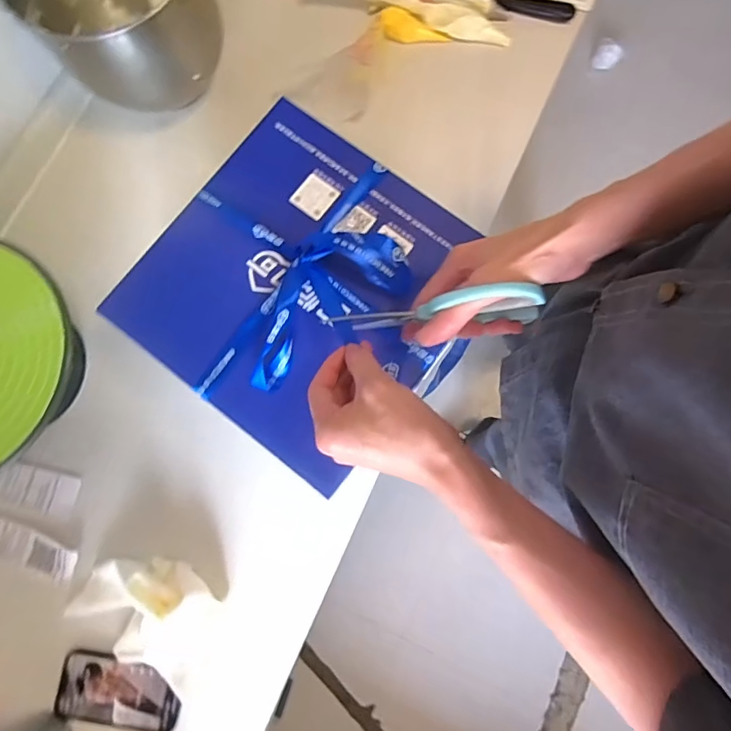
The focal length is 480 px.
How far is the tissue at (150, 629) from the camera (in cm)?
57.2
